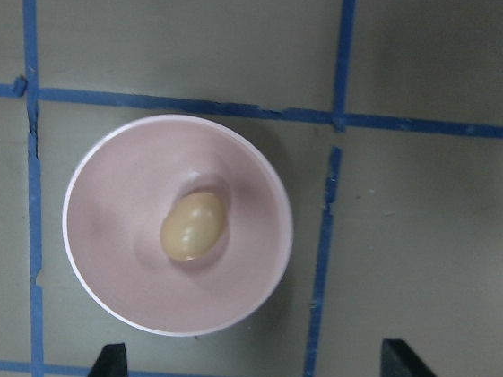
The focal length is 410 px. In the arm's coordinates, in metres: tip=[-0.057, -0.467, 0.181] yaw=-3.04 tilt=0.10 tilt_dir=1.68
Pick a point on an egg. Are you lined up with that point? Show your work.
Egg: pixel (193, 227)
Where the gripper would land: (233, 232)
Gap right in the image ≈ -0.030 m
Gap up in the image ≈ 0.011 m
Image right, in the arm's axes = (cos(yaw), sin(yaw)) = (cos(-3.04), sin(-3.04)) = (-0.995, -0.101)
Image up, in the arm's axes = (-sin(yaw), cos(yaw)) = (0.101, -0.995)
Move = gap right × image right + gap up × image up = -0.030 × (-0.995, -0.101) + 0.011 × (0.101, -0.995) = (0.031, -0.008) m
Goal = tip + move = (-0.057, -0.467) + (0.031, -0.008) = (-0.026, -0.475) m
Distance to move = √(0.031² + (-0.008)²) = 0.032 m
Lined up (within 0.02 m)? 0.032 ≥ 0.02, so no
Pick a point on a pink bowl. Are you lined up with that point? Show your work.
Pink bowl: pixel (159, 158)
Where the gripper would land: (233, 232)
Gap right in the image ≈ -0.056 m
Gap up in the image ≈ 0.059 m
Image right, in the arm's axes = (cos(yaw), sin(yaw)) = (cos(-3.04), sin(-3.04)) = (-0.995, -0.101)
Image up, in the arm's axes = (-sin(yaw), cos(yaw)) = (0.101, -0.995)
Move = gap right × image right + gap up × image up = -0.056 × (-0.995, -0.101) + 0.059 × (0.101, -0.995) = (0.062, -0.053) m
Goal = tip + move = (-0.057, -0.467) + (0.062, -0.053) = (0.005, -0.520) m
Distance to move = √(0.062² + (-0.053)²) = 0.082 m
Lined up (within 0.02 m)? 0.082 ≥ 0.02, so no
